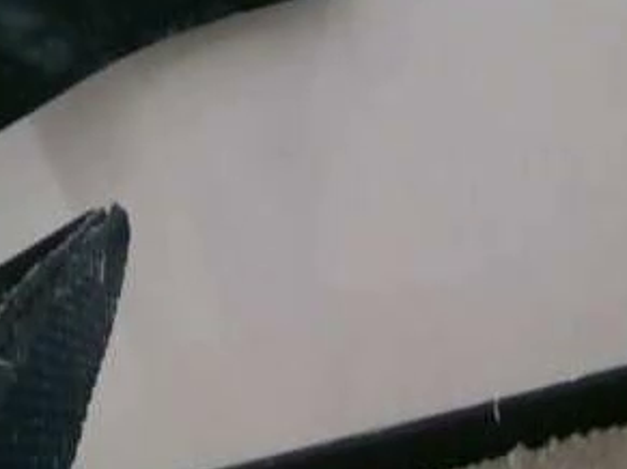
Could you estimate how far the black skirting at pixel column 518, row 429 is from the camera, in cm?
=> 70.7 centimetres.
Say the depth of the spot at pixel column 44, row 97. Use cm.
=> 54.0 centimetres.
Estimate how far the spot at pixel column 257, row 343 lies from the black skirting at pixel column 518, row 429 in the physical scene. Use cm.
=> 27.3 centimetres.
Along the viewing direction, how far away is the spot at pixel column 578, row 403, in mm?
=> 695 millimetres.
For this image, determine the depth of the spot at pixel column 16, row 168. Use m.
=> 0.628 metres.
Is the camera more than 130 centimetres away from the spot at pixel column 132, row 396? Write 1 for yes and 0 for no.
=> 0
